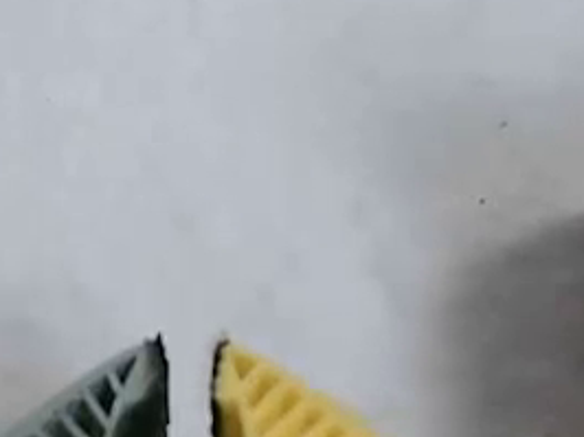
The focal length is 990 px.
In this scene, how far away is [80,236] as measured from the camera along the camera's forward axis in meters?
0.22

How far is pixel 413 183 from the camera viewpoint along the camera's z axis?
220 mm

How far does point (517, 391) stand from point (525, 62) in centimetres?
8.1

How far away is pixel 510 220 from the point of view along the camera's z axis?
21.5 centimetres

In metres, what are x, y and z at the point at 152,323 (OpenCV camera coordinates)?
(-0.029, 0.022, 0.205)

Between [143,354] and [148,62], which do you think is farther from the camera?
[148,62]

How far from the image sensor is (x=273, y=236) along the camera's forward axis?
21.5 cm

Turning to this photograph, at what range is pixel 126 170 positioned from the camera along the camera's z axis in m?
0.22

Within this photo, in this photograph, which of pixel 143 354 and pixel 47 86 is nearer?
pixel 143 354

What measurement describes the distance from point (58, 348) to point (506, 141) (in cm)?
10.8

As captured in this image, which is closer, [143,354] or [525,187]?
[143,354]

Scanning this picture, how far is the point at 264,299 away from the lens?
0.21 m

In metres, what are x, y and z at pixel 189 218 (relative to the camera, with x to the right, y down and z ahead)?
(-0.023, 0.000, 0.217)

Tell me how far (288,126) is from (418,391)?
0.07 meters

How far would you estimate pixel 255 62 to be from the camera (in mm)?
238

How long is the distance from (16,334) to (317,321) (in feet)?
0.21

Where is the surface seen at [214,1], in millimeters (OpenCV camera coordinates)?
(-20, -55, 248)

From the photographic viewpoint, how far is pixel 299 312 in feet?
0.67

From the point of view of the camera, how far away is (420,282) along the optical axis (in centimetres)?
20.8

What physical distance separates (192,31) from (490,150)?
0.08 metres

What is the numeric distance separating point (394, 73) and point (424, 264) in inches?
2.00
